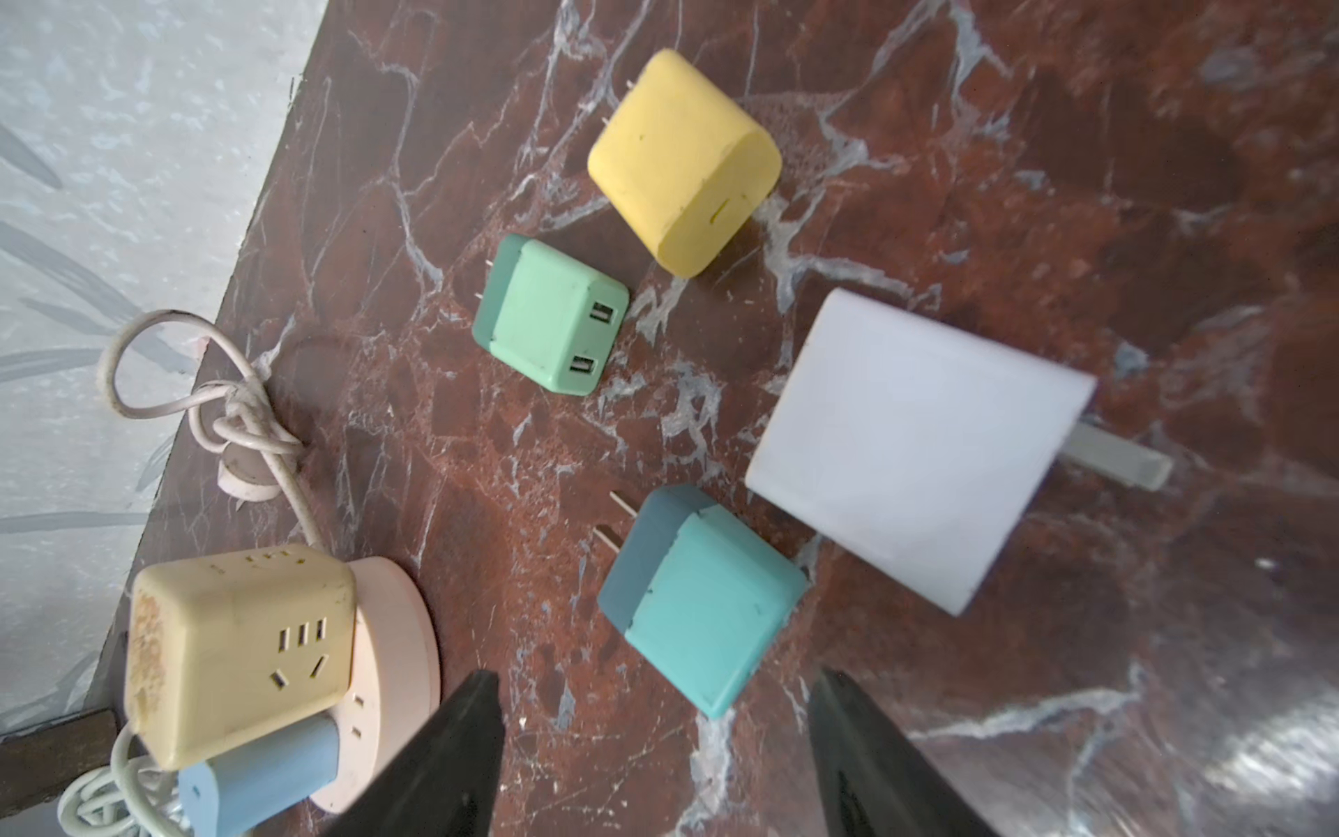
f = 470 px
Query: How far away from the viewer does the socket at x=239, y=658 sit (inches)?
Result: 6.7
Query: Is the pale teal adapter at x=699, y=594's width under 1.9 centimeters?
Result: no
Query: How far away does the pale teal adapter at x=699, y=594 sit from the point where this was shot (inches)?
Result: 4.9
